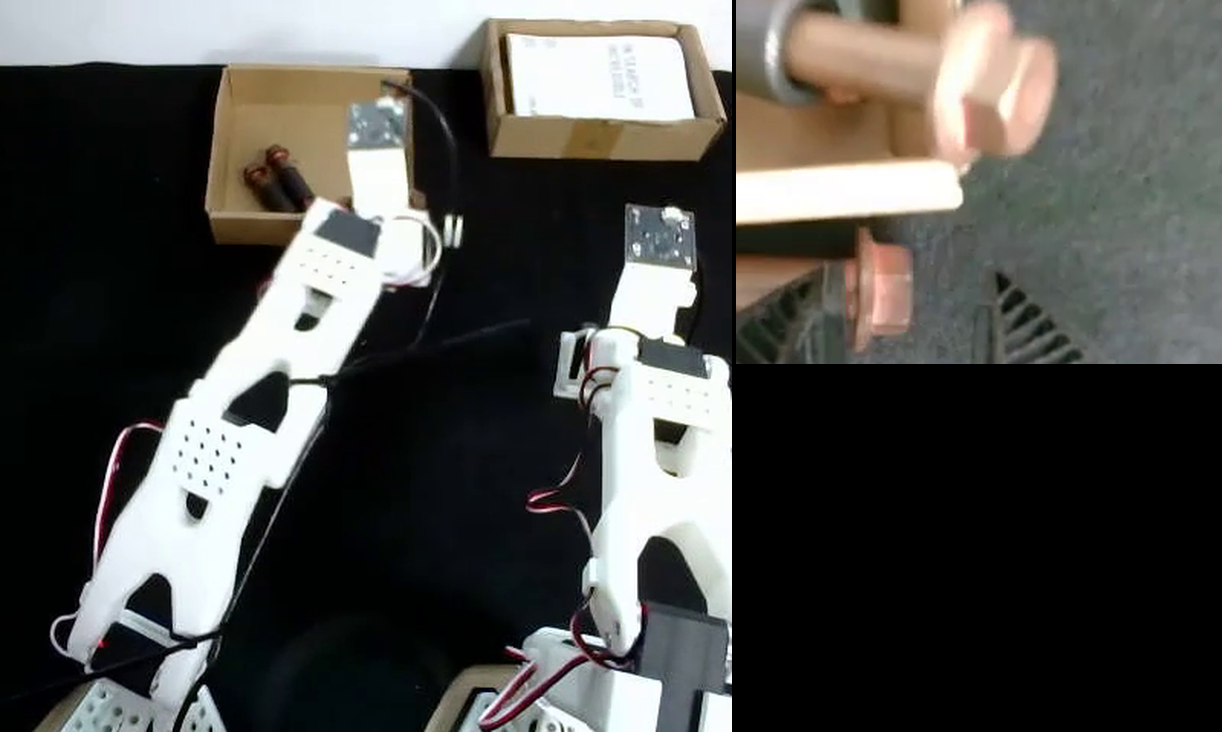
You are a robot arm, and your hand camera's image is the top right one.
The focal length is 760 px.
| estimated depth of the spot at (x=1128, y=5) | 154mm |
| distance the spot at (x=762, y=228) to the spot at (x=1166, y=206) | 78mm |
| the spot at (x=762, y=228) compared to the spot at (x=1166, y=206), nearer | the spot at (x=762, y=228) |
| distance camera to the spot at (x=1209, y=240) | 154mm |
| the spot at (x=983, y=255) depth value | 142mm |
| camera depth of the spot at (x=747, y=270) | 123mm |
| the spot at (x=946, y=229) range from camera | 140mm |
